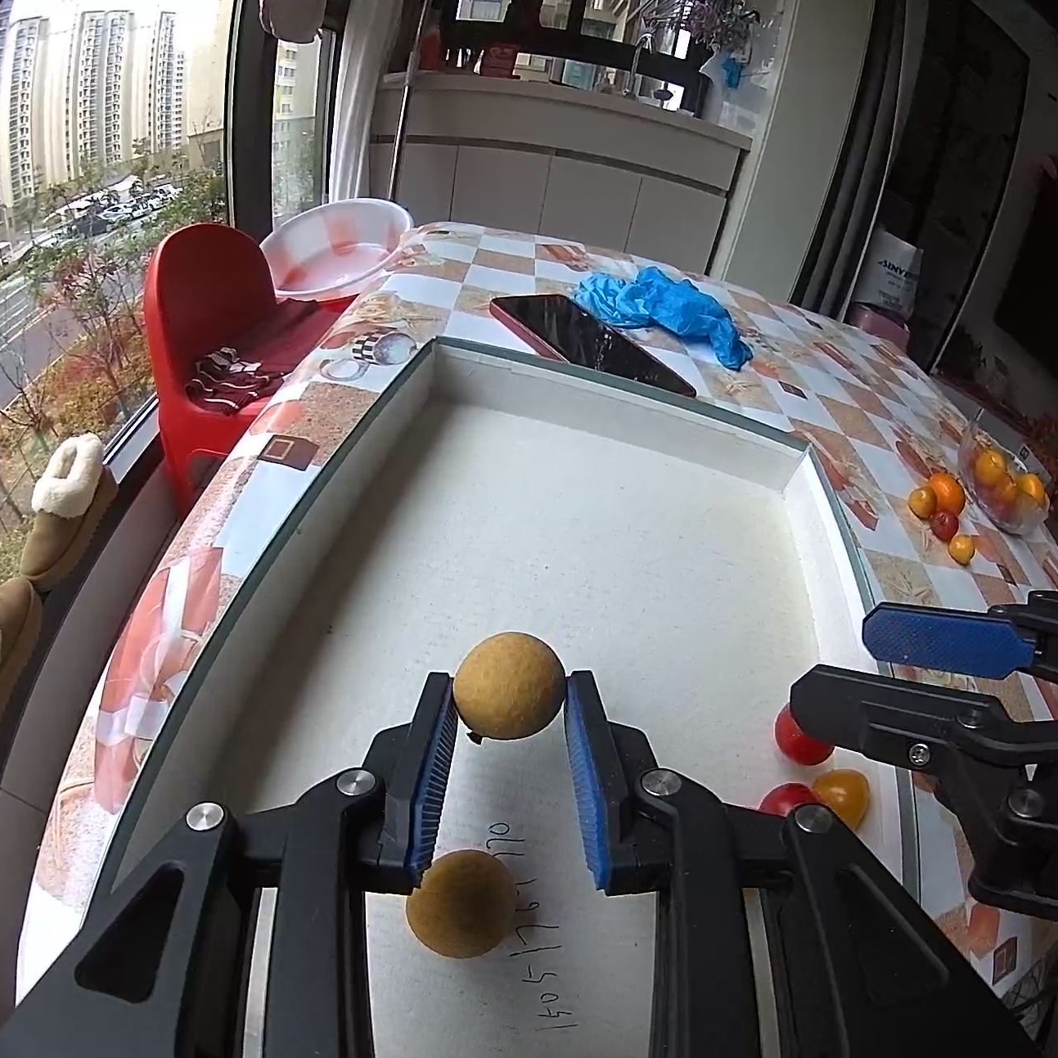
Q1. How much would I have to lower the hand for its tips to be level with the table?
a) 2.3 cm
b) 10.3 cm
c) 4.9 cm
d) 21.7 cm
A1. a)

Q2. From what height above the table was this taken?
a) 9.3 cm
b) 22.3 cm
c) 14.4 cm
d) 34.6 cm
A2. c)

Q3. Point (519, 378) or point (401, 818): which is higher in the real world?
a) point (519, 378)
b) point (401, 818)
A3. b)

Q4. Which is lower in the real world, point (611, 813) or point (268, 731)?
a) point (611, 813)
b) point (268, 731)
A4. b)

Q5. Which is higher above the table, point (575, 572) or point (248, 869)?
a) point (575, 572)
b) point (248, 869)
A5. b)

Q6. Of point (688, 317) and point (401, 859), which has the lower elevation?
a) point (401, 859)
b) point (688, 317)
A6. b)

